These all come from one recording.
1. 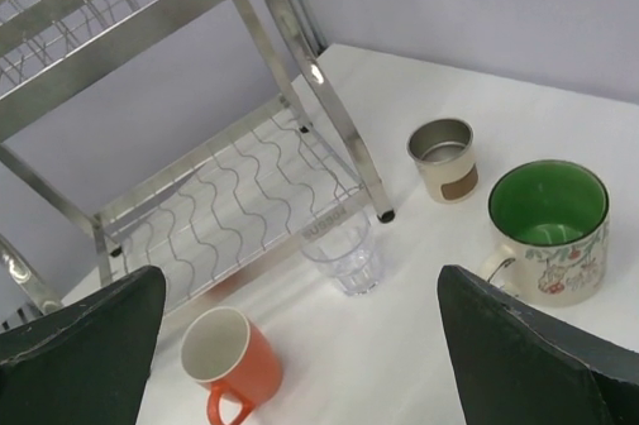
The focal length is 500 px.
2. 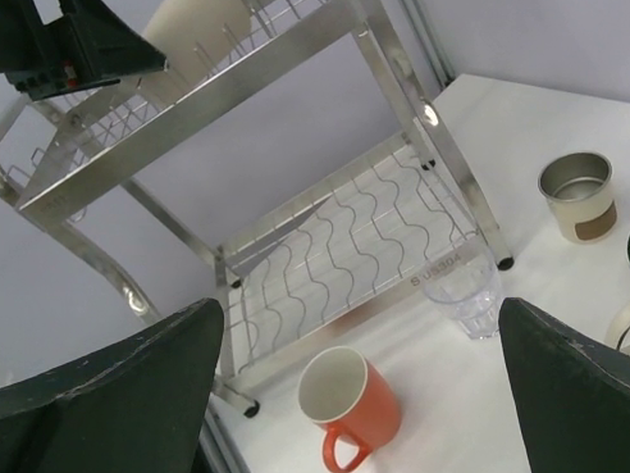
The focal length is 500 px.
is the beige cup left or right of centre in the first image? right
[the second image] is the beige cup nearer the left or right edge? right
